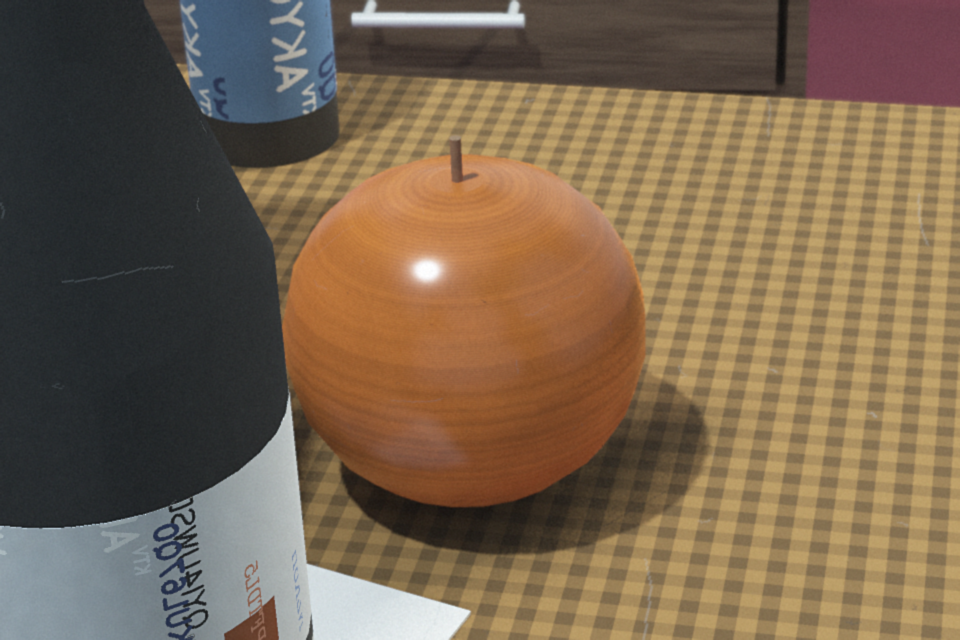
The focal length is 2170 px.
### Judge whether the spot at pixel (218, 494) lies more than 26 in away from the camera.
no

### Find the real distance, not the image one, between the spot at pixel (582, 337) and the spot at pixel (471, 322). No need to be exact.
1 in

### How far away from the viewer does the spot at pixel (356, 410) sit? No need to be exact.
18 in

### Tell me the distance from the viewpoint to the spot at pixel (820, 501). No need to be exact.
19 in

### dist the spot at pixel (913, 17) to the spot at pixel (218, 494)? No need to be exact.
98 in

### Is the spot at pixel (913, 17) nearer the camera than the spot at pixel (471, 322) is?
no

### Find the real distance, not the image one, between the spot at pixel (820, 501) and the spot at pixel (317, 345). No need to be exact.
5 in

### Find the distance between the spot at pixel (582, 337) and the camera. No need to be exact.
18 in

